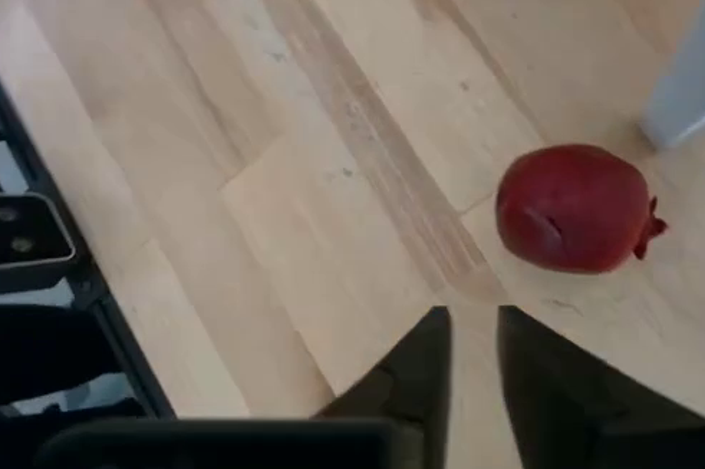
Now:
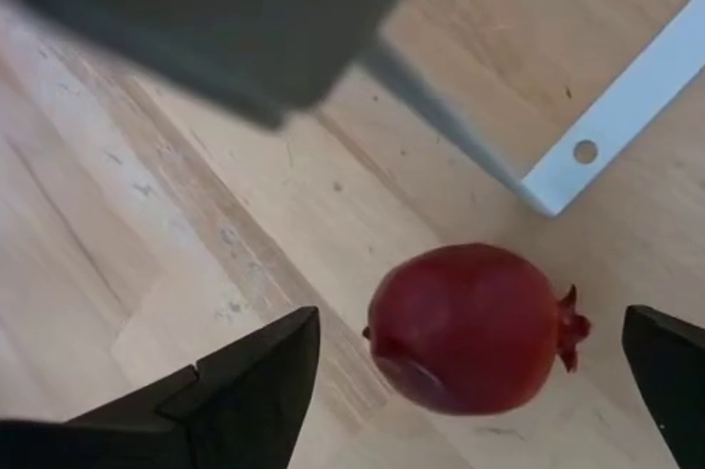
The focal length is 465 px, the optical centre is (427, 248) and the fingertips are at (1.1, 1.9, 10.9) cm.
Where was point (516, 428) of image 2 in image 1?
[575, 303]
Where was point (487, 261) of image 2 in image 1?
[608, 161]
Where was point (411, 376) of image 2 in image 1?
[538, 232]
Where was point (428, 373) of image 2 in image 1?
[554, 231]
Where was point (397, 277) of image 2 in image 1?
[532, 159]
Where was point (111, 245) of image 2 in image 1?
[235, 101]
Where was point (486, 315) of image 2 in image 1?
[603, 198]
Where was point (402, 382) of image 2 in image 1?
[524, 238]
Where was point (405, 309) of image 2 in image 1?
[542, 183]
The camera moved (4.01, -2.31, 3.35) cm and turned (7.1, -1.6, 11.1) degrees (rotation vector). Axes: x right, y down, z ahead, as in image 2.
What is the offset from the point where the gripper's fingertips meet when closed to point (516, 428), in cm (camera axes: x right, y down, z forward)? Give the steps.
In image 1: (575, 303)
Lens distortion: small
Corrected for the turn = (575, 303) rotated by (-7.1, 1.6, -11.1) degrees = (606, 331)
Parallax in y = 331 - 428 = -97 px
Pixels from centre = 331 - 248 = 83 px
Depth = (focal length * move down - pixels from centre * move ahead) / parallax = (465 * (-2.31) - 83 * 3.35) / (-97) = (-1074.15 - 278.05) / (-97) = -1352.2 / (-97) = 13.9 cm
Right of the camera = (x - centre x) * depth / focal length = (516 - 427) * 13.9 / 465 = 2.7 cm
Down from the camera = (y - centre y) * depth / focal length = (428 - 248) * 13.9 / 465 = 5.4 cm
Offset = (right, down, depth) - fingertips = (2.7, 5.4, 13.9) - (1.1, 1.9, 10.9) = (1.6, 3.5, 3.0) cm
Between the fingers? no
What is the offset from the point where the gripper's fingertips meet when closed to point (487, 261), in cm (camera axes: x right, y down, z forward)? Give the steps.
In image 1: (608, 161)
Lens distortion: small
Corrected for the turn = (608, 161) rotated by (-7.1, 1.6, -11.1) degrees = (605, 185)
Parallax in x = 605 - 487 = 118 px
Pixels from centre = 605 - 427 = 178 px
Depth = (focal length * move right - pixels from centre * move ahead) / parallax = (465 * 4.01 - 178 * 3.35) / 118 = (1864.65 - 596.3) / 118 = 1268.35 / 118 = 10.7 cm
Right of the camera = (x - centre x) * depth / focal length = (487 - 427) * 10.7 / 465 = 1.4 cm
Down from the camera = (y - centre y) * depth / focal length = (261 - 248) * 10.7 / 465 = 0.3 cm
Offset = (right, down, depth) - fingertips = (1.4, 0.3, 10.7) - (1.1, 1.9, 10.9) = (0.3, -1.6, -0.2) cm
Between the fingers? maybe
